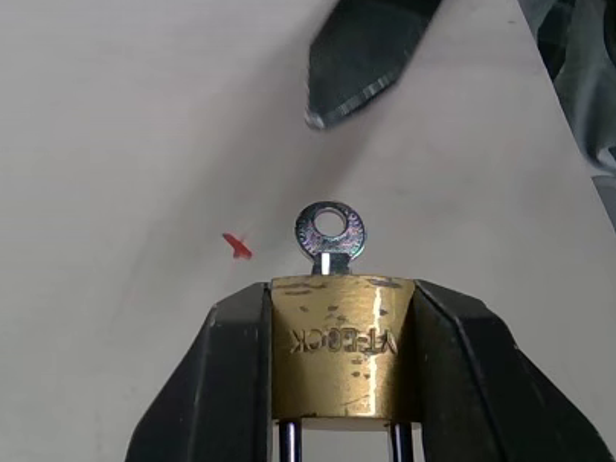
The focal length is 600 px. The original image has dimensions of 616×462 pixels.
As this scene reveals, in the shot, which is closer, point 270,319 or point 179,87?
point 270,319

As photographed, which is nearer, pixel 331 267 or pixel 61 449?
pixel 331 267

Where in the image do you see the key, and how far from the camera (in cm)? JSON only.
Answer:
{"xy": [331, 234], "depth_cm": 11.3}

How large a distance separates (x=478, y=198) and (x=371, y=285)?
7.14 inches

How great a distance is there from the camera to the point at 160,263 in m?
0.225

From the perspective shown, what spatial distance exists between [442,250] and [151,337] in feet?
0.392

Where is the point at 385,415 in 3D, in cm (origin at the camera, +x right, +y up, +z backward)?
(1.1, -2.7, -8.8)

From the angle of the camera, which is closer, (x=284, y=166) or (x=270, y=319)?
(x=270, y=319)

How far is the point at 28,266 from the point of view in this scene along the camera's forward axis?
0.701ft

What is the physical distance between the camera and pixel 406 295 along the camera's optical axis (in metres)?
0.098

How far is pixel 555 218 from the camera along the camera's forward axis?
0.862 ft

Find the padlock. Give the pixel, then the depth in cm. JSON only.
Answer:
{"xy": [342, 371], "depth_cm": 8.8}

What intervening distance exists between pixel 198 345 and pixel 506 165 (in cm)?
22.7

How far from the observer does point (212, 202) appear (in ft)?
0.799

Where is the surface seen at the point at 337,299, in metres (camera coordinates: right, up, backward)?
(0.005, -0.011, -0.094)

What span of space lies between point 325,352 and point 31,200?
0.593 feet

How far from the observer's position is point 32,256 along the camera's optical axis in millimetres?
216

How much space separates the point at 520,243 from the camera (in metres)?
0.253

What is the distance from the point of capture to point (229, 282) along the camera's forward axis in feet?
0.737
